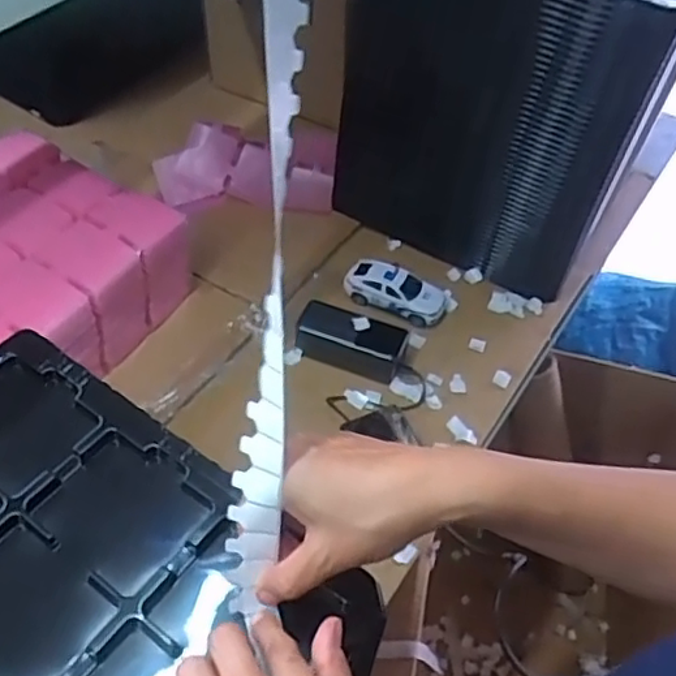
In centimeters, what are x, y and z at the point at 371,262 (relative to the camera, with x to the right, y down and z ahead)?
(4.1, -9.5, 96.0)

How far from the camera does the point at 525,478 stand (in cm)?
40.2

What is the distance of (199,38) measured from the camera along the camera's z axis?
3.788 feet

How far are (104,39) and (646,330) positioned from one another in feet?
3.545

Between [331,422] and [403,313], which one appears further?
[403,313]

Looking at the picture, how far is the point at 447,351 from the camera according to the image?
3.024 feet

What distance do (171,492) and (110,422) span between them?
0.068m

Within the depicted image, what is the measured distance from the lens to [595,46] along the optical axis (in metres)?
0.809

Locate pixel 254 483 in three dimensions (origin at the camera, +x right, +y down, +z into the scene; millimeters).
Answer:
(-46, 80, 411)

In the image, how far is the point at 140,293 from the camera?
33.56 inches

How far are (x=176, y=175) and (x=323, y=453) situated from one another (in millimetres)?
715

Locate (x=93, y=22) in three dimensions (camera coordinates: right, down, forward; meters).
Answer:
(-0.372, -0.476, 1.118)

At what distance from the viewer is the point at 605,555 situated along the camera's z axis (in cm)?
41.7

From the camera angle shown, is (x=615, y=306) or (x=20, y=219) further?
(x=615, y=306)

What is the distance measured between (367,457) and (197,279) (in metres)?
0.604

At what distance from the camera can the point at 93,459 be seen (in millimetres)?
498

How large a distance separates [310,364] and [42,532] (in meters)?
0.473

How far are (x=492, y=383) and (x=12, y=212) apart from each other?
58.6 cm

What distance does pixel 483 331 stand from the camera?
37.24 inches

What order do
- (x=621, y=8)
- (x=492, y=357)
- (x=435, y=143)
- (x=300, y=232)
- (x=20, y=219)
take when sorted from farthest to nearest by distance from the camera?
(x=435, y=143) → (x=300, y=232) → (x=492, y=357) → (x=20, y=219) → (x=621, y=8)

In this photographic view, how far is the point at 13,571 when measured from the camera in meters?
0.456

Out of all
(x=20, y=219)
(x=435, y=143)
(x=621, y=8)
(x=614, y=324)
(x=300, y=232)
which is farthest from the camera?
(x=614, y=324)
